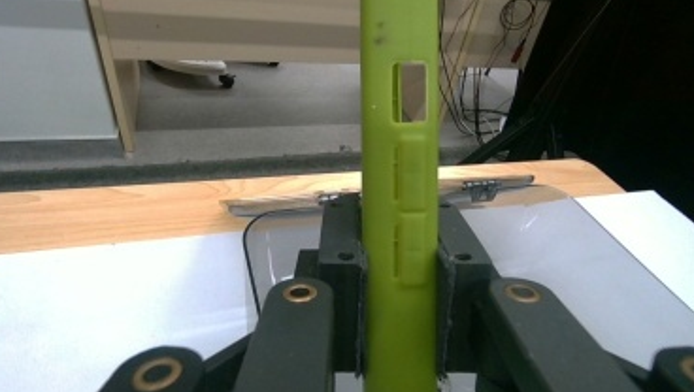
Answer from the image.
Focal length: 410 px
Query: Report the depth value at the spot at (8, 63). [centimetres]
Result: approx. 110.5 centimetres
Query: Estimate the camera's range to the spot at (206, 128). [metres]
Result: approx. 1.583 metres
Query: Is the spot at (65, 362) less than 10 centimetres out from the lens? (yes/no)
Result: no
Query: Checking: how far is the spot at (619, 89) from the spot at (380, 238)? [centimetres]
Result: approx. 156.0 centimetres
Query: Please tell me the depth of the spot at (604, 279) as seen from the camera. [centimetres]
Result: approx. 26.8 centimetres
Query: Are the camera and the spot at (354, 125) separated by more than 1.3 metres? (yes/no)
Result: yes
